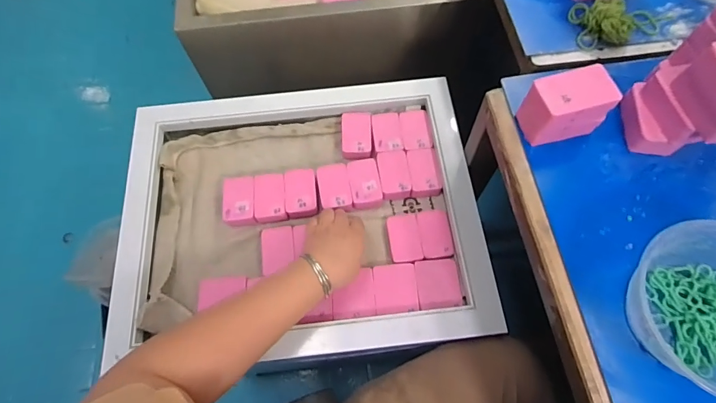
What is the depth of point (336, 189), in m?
0.60
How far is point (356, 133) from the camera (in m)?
0.64
